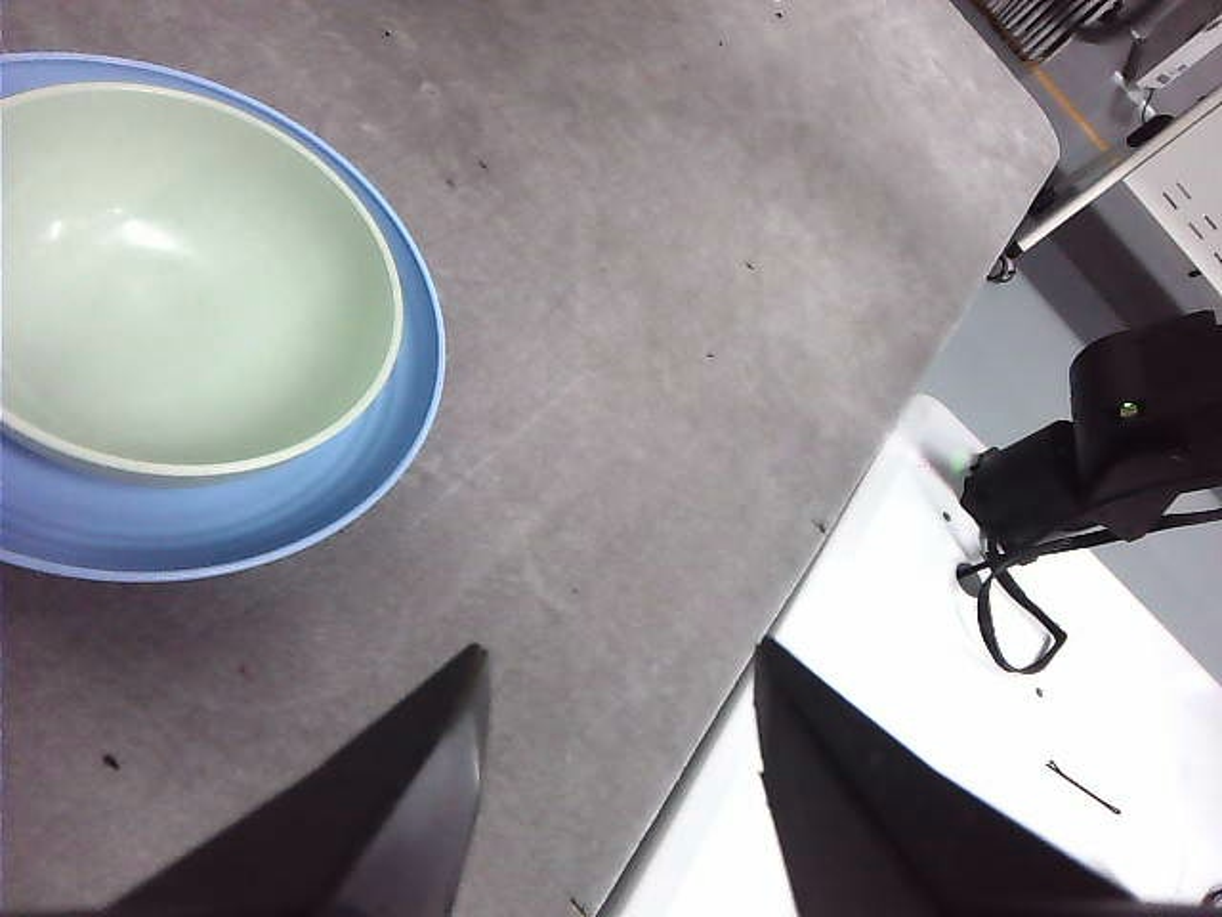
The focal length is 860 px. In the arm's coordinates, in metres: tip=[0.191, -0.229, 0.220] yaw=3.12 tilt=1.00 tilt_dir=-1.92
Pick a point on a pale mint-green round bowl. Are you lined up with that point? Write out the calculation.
Pale mint-green round bowl: pixel (201, 314)
Where the gripper would land if it went straight down: (342, 859)
Offset right in the picture ≈ -0.082 m
Offset up in the picture ≈ 0.158 m
Picture right, in the arm's axes = (cos(yaw), sin(yaw)) = (cos(3.12), sin(3.12)) = (-1.000, 0.022)
Picture up, in the arm's axes = (-sin(yaw), cos(yaw)) = (-0.022, -1.000)
Move = offset right * picture right + offset up * picture up = -0.082 * (-1.000, 0.022) + 0.158 * (-0.022, -1.000) = (0.079, -0.160) m
New position = tip + move = (0.191, -0.229) + (0.079, -0.160) = (0.270, -0.389) m
Distance to move = sqrt(0.079^2 + (-0.160)^2) = 0.178 m
Lined up (within 0.02 m)? 0.178 >= 0.02, so no
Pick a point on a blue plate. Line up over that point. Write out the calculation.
Blue plate: pixel (69, 520)
Where the gripper would land if it went straight down: (342, 859)
Offset right in the picture ≈ -0.094 m
Offset up in the picture ≈ 0.068 m
Picture right, in the arm's axes = (cos(yaw), sin(yaw)) = (cos(3.12), sin(3.12)) = (-1.000, 0.022)
Picture up, in the arm's axes = (-sin(yaw), cos(yaw)) = (-0.022, -1.000)
Move = offset right * picture right + offset up * picture up = -0.094 * (-1.000, 0.022) + 0.068 * (-0.022, -1.000) = (0.093, -0.070) m
New position = tip + move = (0.191, -0.229) + (0.093, -0.070) = (0.284, -0.299) m
Distance to move = sqrt(0.093^2 + (-0.070)^2) = 0.116 m
Lined up to begin with (within 0.02 m)? 0.116 >= 0.02, so no
